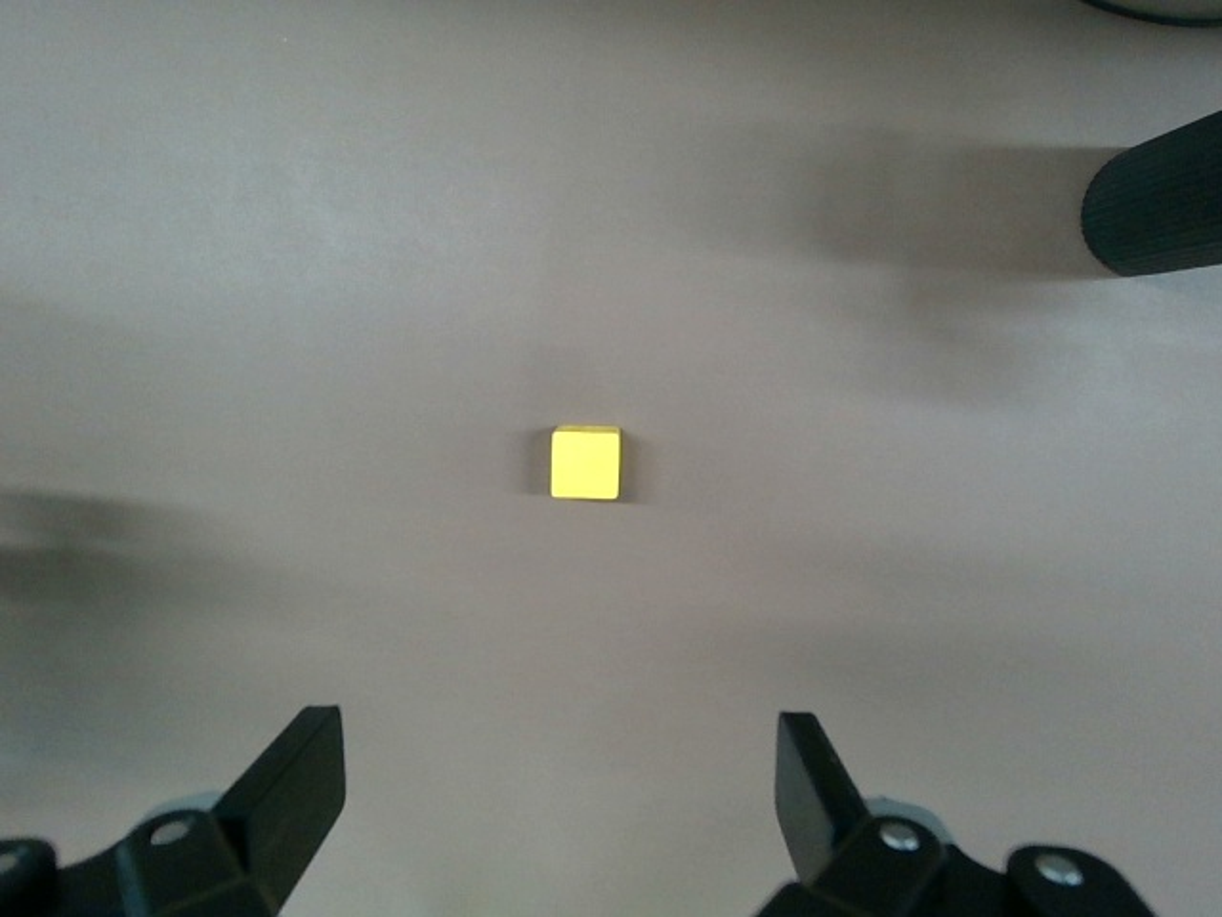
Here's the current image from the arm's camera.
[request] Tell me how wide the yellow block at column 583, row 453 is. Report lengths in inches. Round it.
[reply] Around 2 inches, I'd say.
